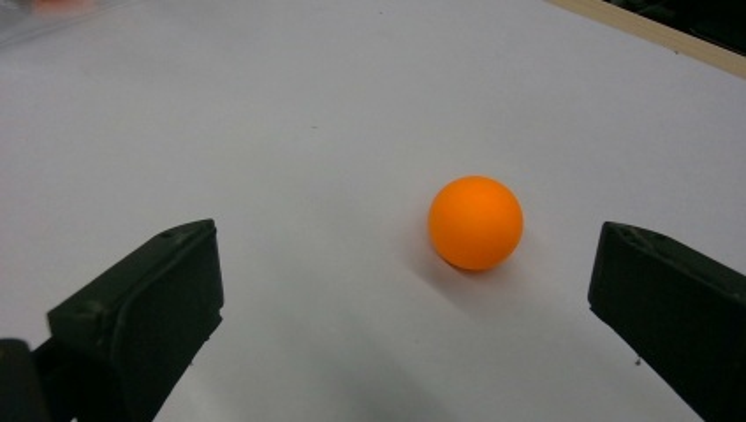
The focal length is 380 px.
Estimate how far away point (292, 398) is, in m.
0.142
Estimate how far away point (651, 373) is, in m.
0.155
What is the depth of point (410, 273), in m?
0.173
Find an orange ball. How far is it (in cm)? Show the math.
Position in the image: (475, 220)
Edges: (428, 223), (521, 223)
Span in pixels = 521 − 428 = 93 px
Actual span ≈ 3.8 cm
Depth = focal length × actual span ÷ span in pixels = 380 × 3.8 ÷ 93 = 15.5 cm
